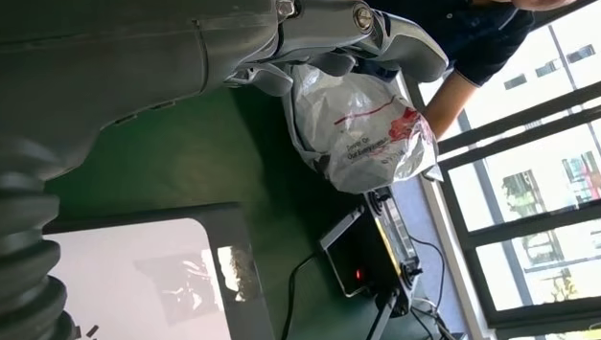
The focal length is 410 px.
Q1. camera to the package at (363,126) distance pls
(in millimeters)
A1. Around 518 mm.

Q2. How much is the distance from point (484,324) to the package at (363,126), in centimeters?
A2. I get 280.3 cm.

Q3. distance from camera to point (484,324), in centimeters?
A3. Maybe 277.5 cm.

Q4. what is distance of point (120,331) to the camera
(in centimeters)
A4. About 26.6 cm.

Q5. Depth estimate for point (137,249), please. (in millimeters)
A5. Depth: 293 mm.

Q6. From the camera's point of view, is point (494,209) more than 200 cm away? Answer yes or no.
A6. yes

